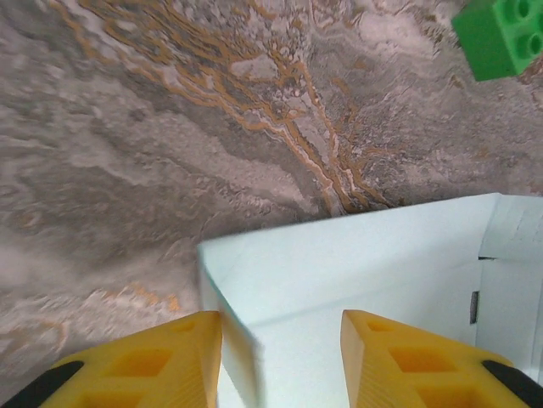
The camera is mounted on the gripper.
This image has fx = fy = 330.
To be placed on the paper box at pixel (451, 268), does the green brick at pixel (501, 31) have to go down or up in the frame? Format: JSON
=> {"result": "down"}
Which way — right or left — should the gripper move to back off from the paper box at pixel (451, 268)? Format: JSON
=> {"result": "left"}
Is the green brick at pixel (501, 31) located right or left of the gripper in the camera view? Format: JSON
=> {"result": "right"}
